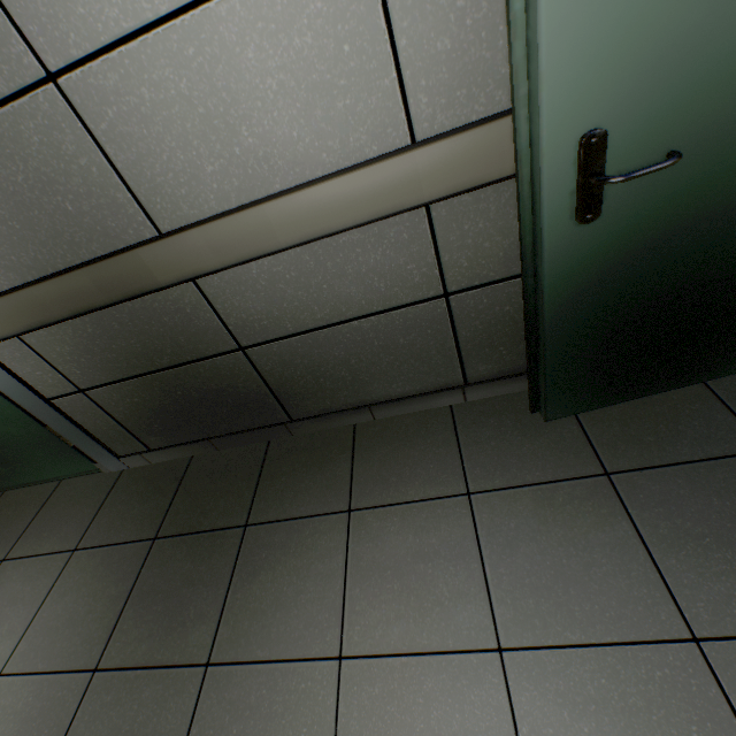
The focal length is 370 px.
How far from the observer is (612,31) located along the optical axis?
0.77 meters

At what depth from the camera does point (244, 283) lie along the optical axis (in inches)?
56.2

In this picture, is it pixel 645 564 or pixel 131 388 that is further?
pixel 131 388

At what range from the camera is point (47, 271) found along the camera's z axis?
1.41m

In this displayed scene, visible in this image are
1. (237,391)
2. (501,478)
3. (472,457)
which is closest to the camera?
(501,478)

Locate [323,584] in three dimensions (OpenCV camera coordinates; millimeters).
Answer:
(-165, 809, 1373)

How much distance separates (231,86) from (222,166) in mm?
214

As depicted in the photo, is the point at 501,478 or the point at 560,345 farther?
the point at 501,478

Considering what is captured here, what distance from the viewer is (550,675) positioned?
1006mm

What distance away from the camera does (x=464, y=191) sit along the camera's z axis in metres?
1.14

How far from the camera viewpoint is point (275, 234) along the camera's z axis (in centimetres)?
125

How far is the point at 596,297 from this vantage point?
1.17 metres

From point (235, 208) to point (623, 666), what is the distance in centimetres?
173

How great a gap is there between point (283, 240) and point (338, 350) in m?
0.54

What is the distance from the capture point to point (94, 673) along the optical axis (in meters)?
1.40

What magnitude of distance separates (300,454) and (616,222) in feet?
5.23

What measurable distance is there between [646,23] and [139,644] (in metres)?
2.40

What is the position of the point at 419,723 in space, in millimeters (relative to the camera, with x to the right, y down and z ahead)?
(142, 984, 1018)

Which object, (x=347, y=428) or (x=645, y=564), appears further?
(x=347, y=428)

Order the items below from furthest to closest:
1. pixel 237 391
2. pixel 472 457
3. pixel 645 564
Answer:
pixel 237 391 > pixel 472 457 > pixel 645 564

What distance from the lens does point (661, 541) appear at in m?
1.15

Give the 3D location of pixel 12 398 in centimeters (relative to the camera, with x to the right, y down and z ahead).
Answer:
(-179, 15, 185)

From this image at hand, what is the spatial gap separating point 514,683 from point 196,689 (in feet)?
3.42
